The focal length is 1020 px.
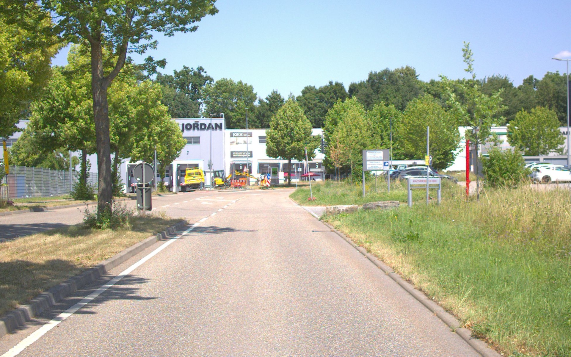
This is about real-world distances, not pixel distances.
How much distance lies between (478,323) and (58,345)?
368cm

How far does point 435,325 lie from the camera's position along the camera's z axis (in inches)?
387

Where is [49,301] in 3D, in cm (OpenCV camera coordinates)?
(-242, 130, 1052)

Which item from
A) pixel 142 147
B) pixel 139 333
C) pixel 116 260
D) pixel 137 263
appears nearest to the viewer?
pixel 139 333

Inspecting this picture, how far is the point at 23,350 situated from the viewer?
27.6 ft

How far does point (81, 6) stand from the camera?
62.1ft

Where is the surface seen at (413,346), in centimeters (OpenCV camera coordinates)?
(110, 145, 867)

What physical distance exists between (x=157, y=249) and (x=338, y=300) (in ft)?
26.3

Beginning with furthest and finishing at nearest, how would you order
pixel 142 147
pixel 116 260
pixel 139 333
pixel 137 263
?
pixel 142 147 → pixel 137 263 → pixel 116 260 → pixel 139 333

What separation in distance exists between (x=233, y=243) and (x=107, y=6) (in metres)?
5.44

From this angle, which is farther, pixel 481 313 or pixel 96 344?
pixel 481 313

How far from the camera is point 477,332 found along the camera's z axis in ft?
29.6

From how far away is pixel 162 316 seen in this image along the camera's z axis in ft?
34.2

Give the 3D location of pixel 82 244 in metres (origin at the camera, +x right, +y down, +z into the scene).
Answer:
(-3.72, 1.27, 18.80)

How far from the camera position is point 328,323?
987cm

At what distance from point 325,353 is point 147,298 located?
4.01m

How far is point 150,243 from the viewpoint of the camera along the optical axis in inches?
767

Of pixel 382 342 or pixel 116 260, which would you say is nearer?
pixel 382 342

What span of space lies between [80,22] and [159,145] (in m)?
60.8

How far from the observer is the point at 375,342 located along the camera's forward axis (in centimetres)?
889

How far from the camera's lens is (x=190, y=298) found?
1176 centimetres

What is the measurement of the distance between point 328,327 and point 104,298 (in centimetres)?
328

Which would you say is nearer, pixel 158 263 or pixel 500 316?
pixel 500 316
